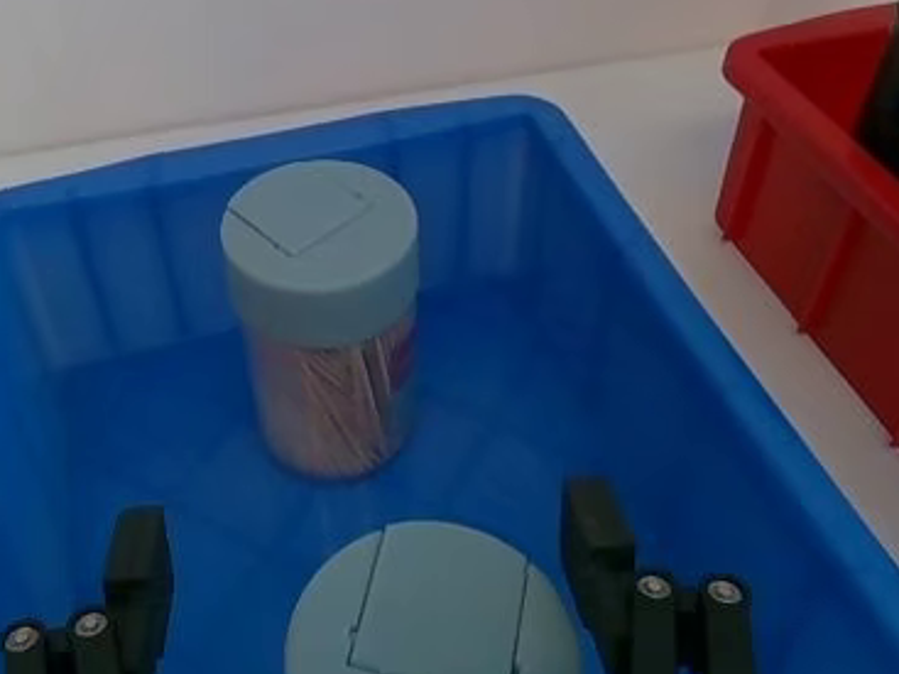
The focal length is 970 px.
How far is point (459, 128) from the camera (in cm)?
28.2
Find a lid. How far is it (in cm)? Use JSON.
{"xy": [324, 231], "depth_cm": 22.8}
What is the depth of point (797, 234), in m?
0.306
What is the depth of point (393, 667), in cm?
15.3
